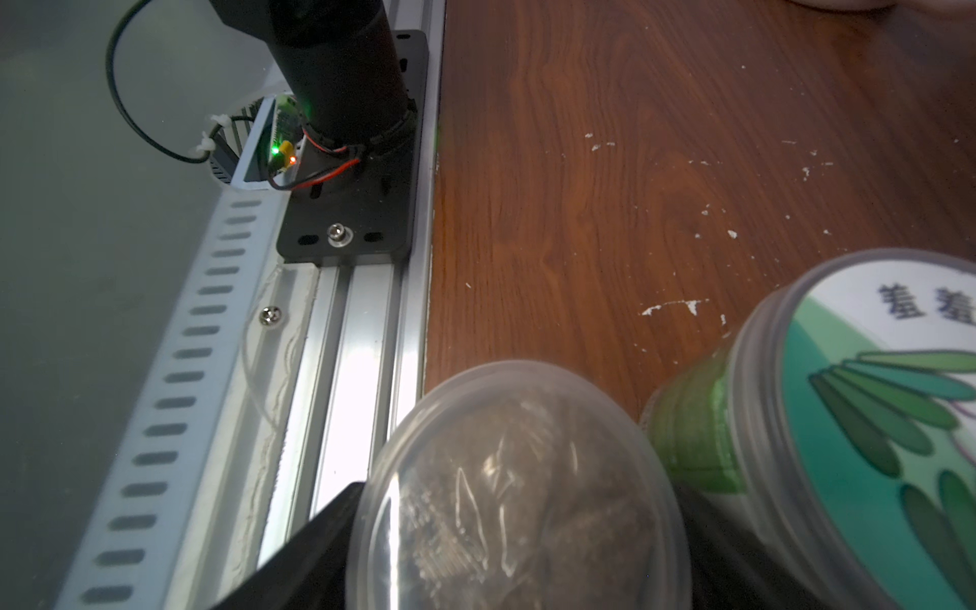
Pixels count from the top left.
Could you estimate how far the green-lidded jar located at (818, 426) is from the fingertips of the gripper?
About 2.9 inches.
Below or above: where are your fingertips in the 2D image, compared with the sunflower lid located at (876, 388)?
In the 2D image, the fingertips are below the sunflower lid located at (876, 388).
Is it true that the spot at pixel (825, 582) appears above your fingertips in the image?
No.
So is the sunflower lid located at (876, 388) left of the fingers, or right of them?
My answer: right.
